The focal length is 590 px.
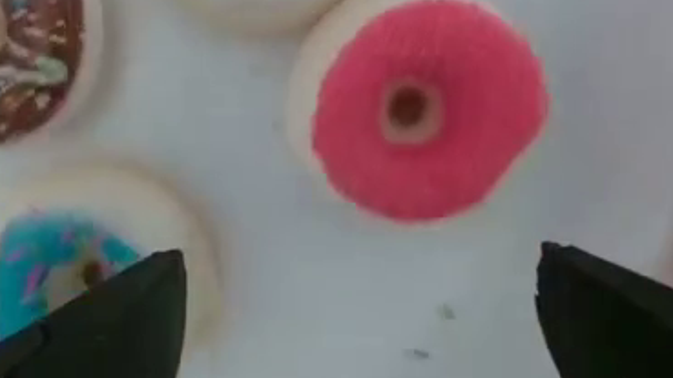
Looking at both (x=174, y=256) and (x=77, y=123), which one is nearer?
(x=174, y=256)

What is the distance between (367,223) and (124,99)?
0.06 m

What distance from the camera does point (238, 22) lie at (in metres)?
0.12

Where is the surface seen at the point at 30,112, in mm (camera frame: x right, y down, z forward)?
(-57, -14, 105)

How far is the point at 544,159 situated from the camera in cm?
13.2

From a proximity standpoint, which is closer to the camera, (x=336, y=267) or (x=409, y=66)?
(x=409, y=66)

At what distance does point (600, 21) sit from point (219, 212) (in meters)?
0.09

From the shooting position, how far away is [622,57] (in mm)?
123

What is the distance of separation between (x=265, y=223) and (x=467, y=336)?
52mm

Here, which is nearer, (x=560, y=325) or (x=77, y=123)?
(x=560, y=325)

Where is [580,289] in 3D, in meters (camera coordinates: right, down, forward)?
(0.037, 0.015, 0.092)

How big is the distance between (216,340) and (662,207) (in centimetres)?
10.1

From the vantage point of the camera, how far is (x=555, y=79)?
0.422 ft

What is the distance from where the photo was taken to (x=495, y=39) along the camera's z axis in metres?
0.12

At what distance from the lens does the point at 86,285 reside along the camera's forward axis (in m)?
0.12

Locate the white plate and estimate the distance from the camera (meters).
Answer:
[626,42], 0.122 meters

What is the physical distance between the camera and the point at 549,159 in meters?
0.13

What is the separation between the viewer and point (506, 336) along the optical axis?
5.31 inches
